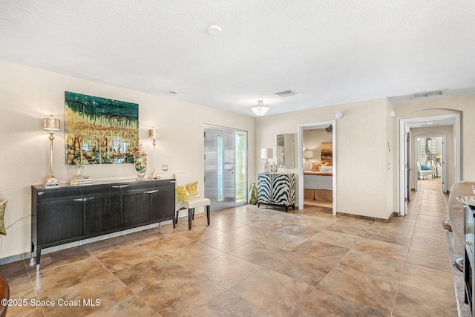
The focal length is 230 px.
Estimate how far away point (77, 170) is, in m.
3.453
